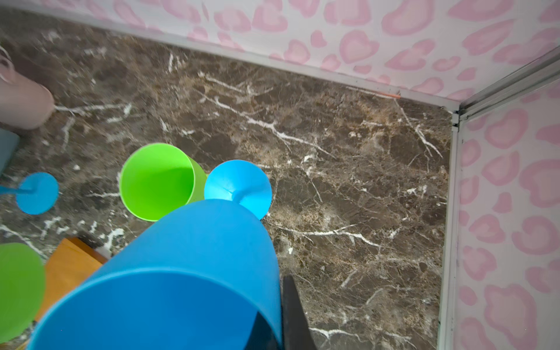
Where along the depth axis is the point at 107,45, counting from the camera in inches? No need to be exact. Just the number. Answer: 17
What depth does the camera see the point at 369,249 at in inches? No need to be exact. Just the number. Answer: 15
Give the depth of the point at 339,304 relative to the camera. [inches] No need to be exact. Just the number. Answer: 14
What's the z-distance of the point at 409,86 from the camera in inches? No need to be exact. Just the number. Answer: 17
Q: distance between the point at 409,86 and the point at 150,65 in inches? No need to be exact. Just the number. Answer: 23
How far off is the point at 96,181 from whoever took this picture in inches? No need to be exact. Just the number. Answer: 15
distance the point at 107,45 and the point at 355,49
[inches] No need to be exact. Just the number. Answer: 21
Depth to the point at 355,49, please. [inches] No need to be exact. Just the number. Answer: 15
